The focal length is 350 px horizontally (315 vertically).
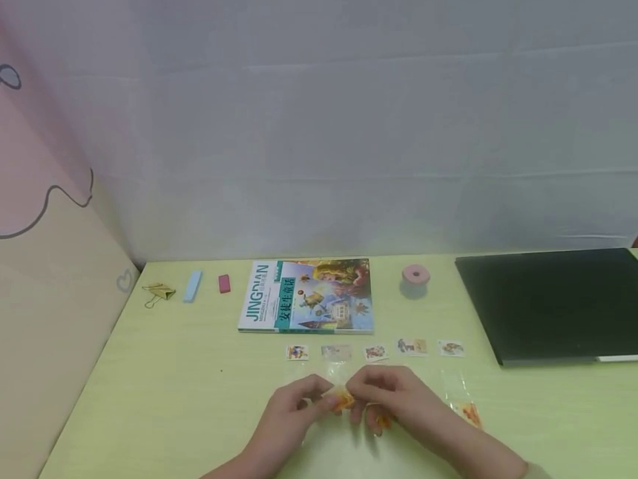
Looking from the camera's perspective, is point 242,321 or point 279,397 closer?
point 279,397

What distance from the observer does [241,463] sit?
1.215 ft

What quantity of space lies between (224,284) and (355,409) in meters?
0.362

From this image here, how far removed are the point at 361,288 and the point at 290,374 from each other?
0.675 feet

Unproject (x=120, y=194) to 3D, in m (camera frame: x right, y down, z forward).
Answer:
(-0.361, -0.090, 0.624)

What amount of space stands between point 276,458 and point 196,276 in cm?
43.2

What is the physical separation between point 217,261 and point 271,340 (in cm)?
23.4

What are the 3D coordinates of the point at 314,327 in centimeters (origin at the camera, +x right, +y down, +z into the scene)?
(-0.9, 16.6, 59.9)

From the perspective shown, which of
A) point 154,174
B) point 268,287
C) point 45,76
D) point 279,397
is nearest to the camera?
point 279,397

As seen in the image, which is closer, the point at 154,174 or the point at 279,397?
the point at 279,397

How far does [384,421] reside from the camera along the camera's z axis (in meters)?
0.501

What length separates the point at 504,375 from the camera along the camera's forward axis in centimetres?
52.8

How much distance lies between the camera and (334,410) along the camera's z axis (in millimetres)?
449

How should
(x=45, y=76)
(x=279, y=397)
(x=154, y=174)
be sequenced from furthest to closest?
1. (x=154, y=174)
2. (x=45, y=76)
3. (x=279, y=397)

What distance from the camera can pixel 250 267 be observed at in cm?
70.3

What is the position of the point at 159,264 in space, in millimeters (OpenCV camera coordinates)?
(-346, 60, 748)

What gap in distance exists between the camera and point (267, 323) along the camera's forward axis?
61.0cm

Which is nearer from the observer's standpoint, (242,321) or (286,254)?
(242,321)

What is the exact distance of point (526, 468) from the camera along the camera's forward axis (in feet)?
1.219

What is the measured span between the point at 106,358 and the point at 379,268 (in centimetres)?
51.6

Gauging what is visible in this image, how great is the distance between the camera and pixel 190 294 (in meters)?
0.679

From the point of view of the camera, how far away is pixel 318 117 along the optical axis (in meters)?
0.512

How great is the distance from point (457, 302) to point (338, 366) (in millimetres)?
241
